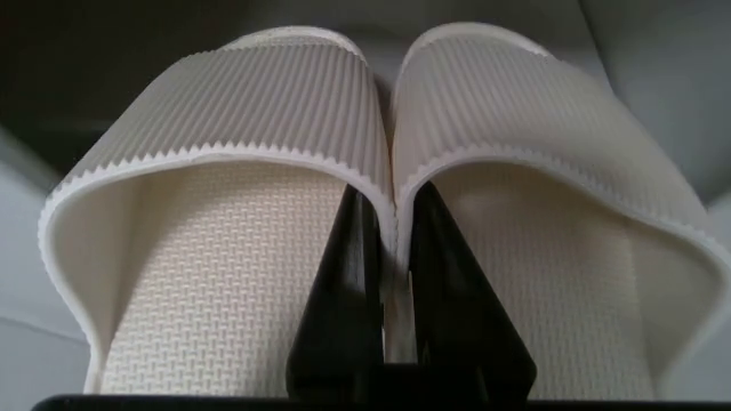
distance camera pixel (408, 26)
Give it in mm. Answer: 232
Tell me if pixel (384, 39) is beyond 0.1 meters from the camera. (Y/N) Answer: Y
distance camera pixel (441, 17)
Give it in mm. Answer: 230
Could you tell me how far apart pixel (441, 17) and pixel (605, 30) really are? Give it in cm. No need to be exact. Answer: 10
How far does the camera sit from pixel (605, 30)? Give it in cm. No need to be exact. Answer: 22
